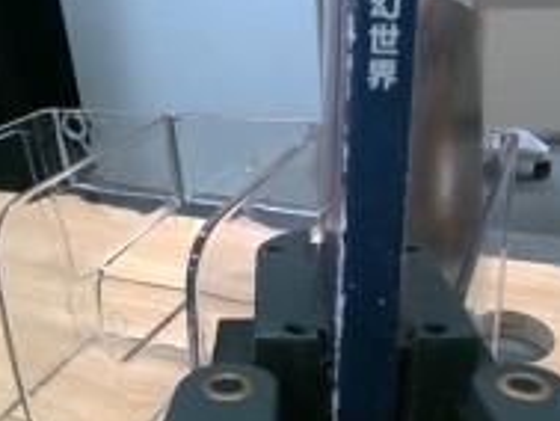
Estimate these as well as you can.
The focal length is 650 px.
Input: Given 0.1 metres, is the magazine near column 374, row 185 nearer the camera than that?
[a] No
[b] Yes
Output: b
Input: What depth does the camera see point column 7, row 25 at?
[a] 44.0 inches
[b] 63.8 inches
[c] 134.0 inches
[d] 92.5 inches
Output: b
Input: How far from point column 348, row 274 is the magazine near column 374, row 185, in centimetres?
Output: 1.0 centimetres.
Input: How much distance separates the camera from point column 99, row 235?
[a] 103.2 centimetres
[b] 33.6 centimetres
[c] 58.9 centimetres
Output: b
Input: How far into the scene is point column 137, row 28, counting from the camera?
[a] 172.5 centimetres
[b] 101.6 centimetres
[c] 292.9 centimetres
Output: a
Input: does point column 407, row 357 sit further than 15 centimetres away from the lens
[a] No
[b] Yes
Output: a
